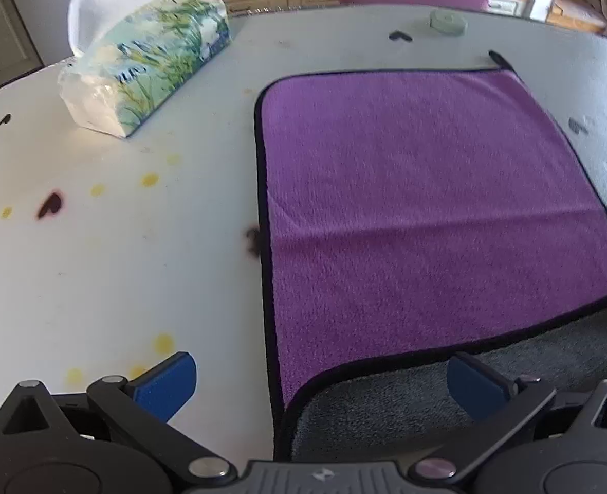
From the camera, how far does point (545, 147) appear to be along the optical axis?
0.292 meters

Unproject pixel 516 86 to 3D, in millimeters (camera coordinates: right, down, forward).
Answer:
(221, -172, 333)

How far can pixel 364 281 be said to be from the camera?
235 mm

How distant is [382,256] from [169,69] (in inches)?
9.78

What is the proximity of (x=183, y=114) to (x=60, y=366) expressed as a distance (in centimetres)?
23.7

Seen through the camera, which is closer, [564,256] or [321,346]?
[321,346]

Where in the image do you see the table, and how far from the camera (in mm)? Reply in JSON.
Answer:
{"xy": [66, 272], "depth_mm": 250}

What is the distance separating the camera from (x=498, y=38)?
0.398 meters

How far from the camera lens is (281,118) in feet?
1.023

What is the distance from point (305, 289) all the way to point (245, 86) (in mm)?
219

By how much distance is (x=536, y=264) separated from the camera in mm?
235

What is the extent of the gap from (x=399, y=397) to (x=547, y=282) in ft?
0.461

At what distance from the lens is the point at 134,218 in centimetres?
27.1

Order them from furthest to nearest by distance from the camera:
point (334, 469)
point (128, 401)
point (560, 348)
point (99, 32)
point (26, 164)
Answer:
point (26, 164)
point (99, 32)
point (560, 348)
point (128, 401)
point (334, 469)

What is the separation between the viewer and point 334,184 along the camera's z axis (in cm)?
27.3

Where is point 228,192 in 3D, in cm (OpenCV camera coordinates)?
(-5.6, -4.1, 27.9)

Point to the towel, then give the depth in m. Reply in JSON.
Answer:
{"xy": [426, 210], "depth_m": 0.260}

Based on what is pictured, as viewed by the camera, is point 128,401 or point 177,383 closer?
point 128,401

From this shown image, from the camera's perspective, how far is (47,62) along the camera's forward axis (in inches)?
64.52
